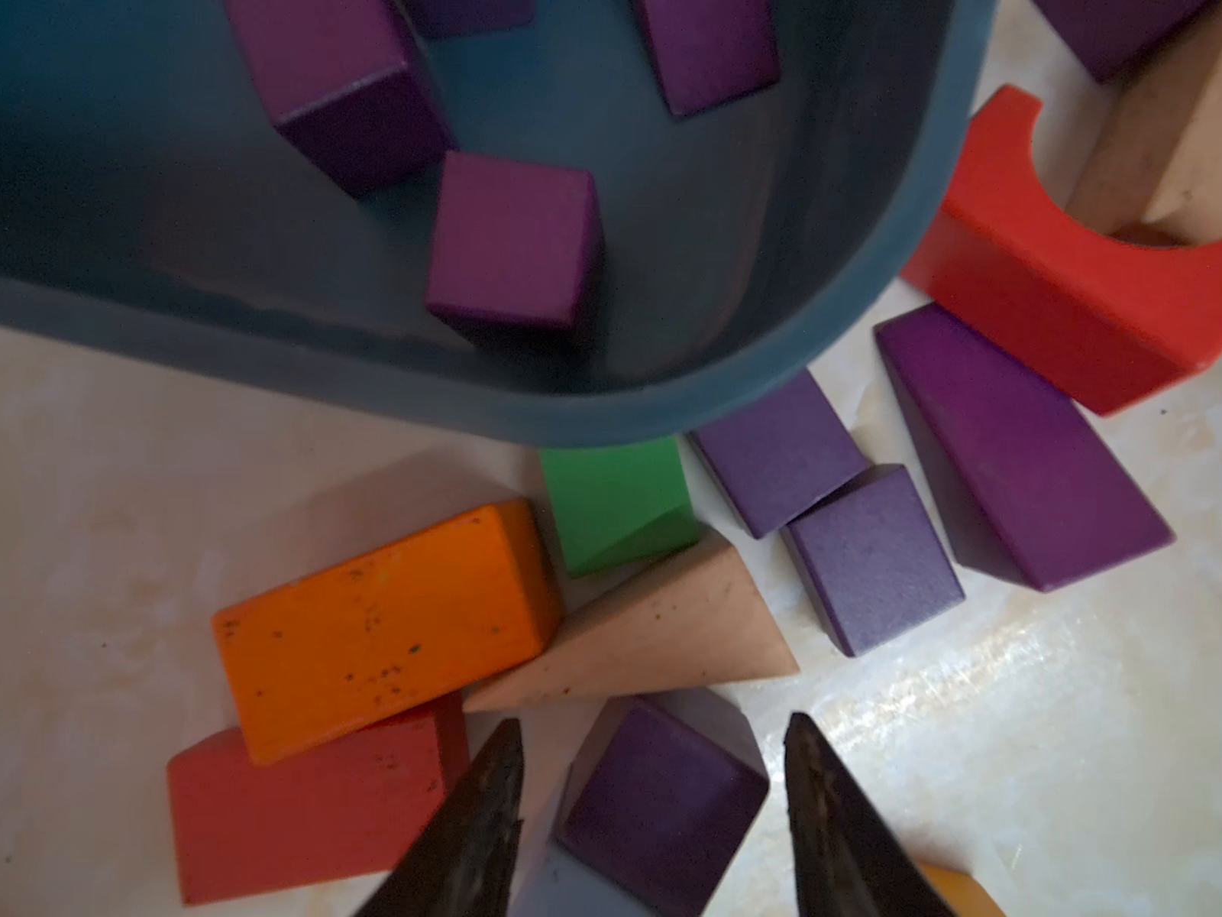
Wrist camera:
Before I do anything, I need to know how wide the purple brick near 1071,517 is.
2.8 centimetres

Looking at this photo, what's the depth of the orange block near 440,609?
9.7 centimetres

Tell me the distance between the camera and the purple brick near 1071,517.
10.4 centimetres

